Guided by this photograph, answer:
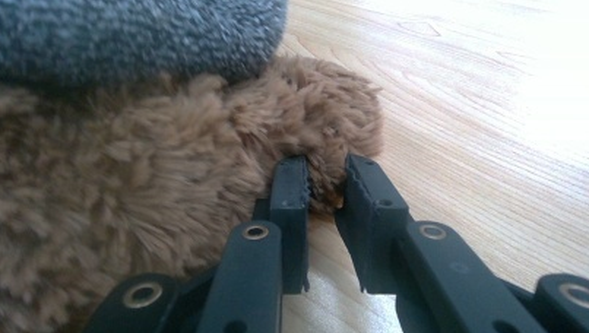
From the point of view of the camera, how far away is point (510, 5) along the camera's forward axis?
0.747 ft

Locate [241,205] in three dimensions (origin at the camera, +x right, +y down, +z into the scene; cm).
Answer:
(-1.5, 1.1, 9.0)

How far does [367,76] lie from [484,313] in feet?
0.556

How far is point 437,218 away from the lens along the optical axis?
13.7 cm

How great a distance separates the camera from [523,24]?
0.212 metres

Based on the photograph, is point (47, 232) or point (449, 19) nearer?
point (47, 232)

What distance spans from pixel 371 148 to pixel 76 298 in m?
0.093

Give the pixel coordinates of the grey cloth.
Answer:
(120, 31)

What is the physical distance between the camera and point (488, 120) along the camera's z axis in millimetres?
166

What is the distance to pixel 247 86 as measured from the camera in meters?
0.102

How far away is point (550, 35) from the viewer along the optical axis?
0.202 metres

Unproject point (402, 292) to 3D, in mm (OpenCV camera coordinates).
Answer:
(25, 29, 72)

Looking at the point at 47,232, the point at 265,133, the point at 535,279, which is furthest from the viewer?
the point at 535,279

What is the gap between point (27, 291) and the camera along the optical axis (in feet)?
0.234

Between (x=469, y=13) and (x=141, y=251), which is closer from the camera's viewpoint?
(x=141, y=251)

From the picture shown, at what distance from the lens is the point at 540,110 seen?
0.546ft

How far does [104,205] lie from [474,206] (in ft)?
0.458

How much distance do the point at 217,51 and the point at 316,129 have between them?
0.123ft
